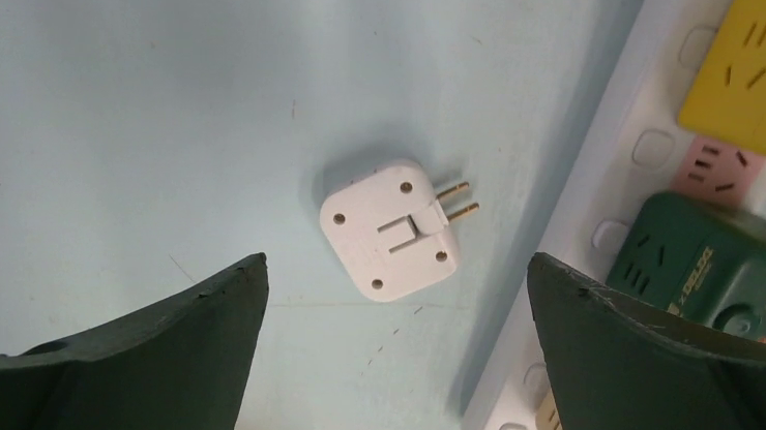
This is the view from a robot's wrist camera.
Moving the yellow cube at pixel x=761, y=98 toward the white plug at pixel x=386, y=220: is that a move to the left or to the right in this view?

left

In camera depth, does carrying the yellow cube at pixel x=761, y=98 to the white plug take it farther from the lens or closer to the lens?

farther

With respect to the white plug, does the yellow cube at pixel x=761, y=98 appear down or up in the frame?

up

